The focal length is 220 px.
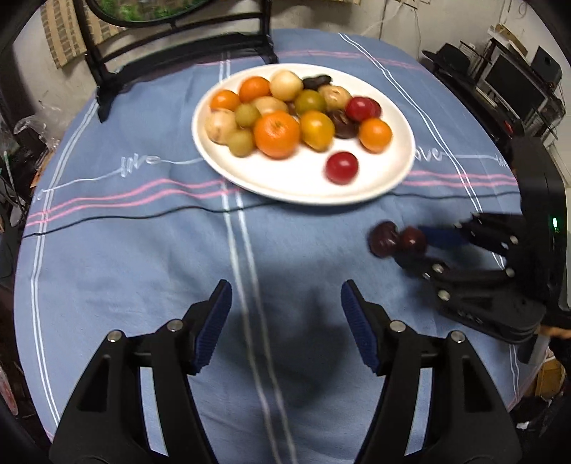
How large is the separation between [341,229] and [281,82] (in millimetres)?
168

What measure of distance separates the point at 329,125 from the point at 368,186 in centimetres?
7.4

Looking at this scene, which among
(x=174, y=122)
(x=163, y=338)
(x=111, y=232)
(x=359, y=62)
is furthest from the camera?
(x=359, y=62)

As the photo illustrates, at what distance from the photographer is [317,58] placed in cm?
33.3

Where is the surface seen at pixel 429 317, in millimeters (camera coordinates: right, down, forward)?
(136, 86, 160)

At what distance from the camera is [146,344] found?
0.219ft

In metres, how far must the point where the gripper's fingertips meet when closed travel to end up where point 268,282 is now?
0.044

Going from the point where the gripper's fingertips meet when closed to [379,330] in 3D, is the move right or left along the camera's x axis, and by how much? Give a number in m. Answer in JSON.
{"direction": "right", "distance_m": 0.038}

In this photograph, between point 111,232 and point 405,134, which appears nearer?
point 111,232

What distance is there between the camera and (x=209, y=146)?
199mm

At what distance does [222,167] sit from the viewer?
178 millimetres

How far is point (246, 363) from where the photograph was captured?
14.3 centimetres

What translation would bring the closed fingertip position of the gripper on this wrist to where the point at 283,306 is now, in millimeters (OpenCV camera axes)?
(-1, 28, 34)

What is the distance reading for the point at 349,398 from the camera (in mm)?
131

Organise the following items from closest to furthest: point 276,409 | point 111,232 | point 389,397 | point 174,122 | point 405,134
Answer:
point 389,397 < point 276,409 < point 111,232 < point 405,134 < point 174,122

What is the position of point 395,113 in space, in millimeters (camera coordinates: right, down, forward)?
(145, -148, 233)

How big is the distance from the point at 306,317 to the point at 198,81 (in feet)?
1.263

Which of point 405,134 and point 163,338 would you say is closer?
point 163,338

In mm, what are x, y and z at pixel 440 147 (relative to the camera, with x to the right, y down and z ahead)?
(231, -118, 249)

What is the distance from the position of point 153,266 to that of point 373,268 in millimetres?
196

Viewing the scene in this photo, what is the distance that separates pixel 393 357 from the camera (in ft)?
0.199

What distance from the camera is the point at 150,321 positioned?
0.148m

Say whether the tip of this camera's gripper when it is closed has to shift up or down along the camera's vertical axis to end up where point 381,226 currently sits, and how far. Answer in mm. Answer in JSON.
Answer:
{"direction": "up", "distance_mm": 35}

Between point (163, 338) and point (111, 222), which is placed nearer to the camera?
point (163, 338)

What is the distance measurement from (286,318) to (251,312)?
1.11 inches

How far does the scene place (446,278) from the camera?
12.2 cm

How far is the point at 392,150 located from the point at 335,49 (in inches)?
12.89
